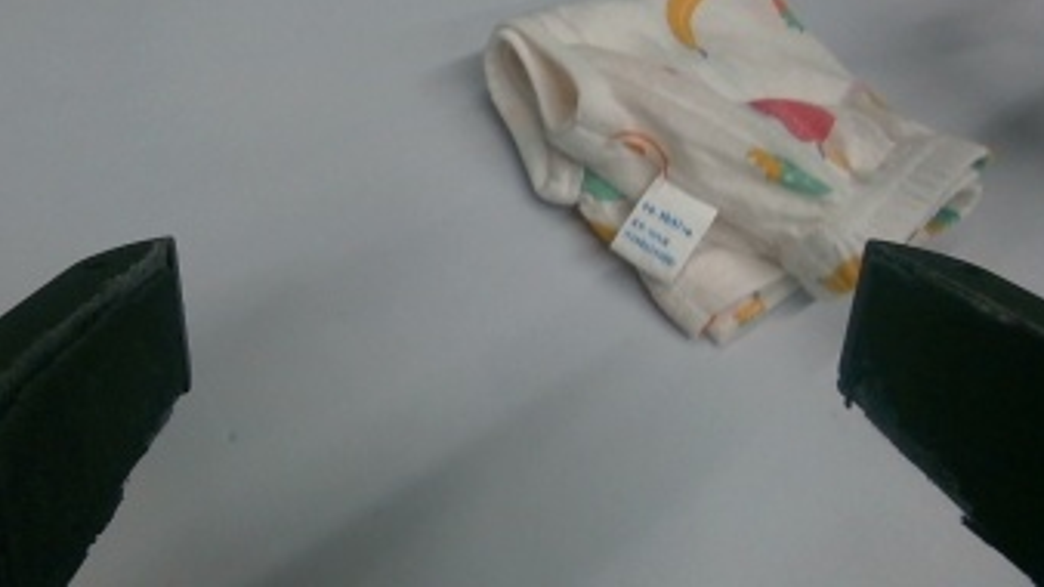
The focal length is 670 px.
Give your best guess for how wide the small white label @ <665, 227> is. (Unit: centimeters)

I'd estimate 2.1 cm.

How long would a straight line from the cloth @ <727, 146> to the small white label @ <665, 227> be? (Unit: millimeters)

About 30 mm.

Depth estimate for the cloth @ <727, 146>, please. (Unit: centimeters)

19.6 cm or so.

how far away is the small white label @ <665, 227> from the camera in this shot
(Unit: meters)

Around 0.196 m.

